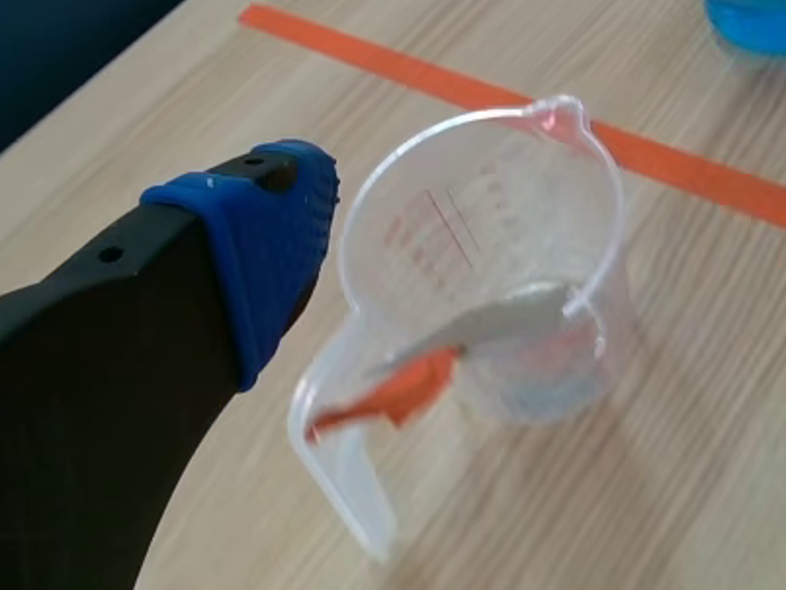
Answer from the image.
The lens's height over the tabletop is twenty-seven centimetres.
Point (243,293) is nineteen centimetres above the tabletop.
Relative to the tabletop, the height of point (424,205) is seven centimetres.
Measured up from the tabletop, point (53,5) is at two centimetres.
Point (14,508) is twenty-one centimetres above the tabletop.
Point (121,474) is twenty centimetres above the tabletop.
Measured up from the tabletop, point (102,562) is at twenty centimetres.
